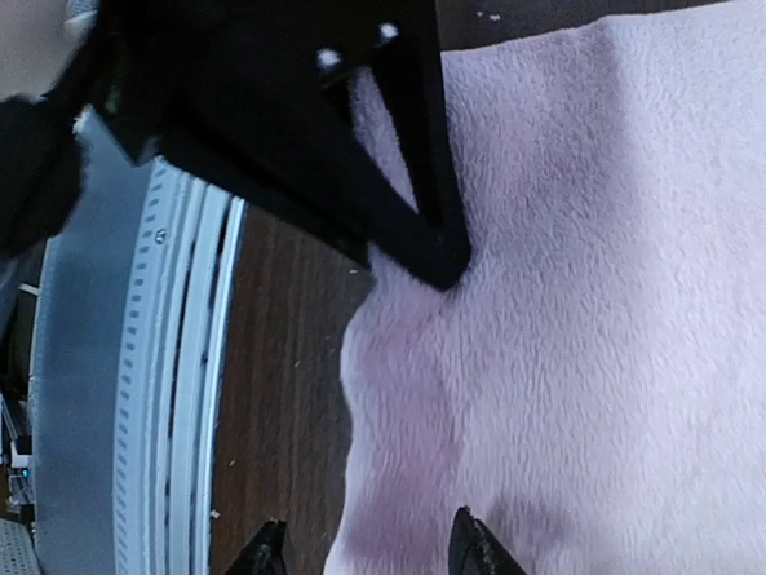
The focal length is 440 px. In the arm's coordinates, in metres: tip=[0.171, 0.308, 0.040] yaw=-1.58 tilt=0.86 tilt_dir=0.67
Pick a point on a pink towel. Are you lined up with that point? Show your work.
Pink towel: at (580, 394)
Spot straight below the gripper: (436, 512)
Offset right in the image: about 0.043 m
Offset up in the image: about 0.032 m
Image right, in the arm's axes = (cos(yaw), sin(yaw)) = (cos(-1.58), sin(-1.58)) = (-0.009, -1.000)
Image up, in the arm's axes = (-sin(yaw), cos(yaw)) = (1.000, -0.009)
Move = offset right * image right + offset up * image up = 0.043 * (-0.009, -1.000) + 0.032 * (1.000, -0.009) = (0.032, -0.043) m
Target = tip + move = (0.171, 0.308) + (0.032, -0.043) = (0.203, 0.265) m
Distance to move = sqrt(0.032^2 + (-0.043)^2) = 0.054 m
Lined up (within 0.02 m)? 0.054 >= 0.02, so no
